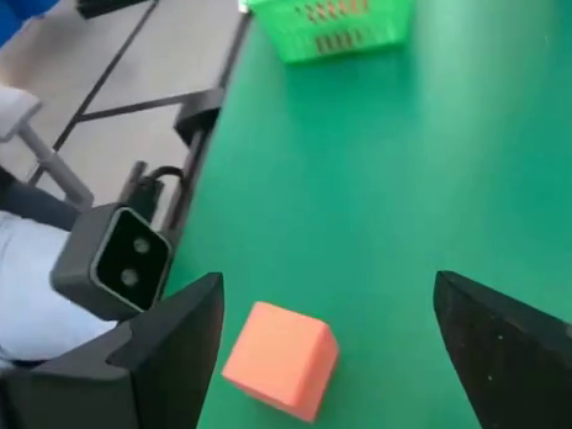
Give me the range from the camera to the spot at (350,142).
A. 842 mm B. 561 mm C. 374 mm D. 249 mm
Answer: D
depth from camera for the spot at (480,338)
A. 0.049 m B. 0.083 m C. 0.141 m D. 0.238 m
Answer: B
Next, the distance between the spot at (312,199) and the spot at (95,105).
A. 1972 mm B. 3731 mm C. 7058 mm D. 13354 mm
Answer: A
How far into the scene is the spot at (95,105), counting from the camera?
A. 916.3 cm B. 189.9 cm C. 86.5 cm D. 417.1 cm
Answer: B
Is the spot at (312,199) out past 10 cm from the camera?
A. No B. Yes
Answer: B
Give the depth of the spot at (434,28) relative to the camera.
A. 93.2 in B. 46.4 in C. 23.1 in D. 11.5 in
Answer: D
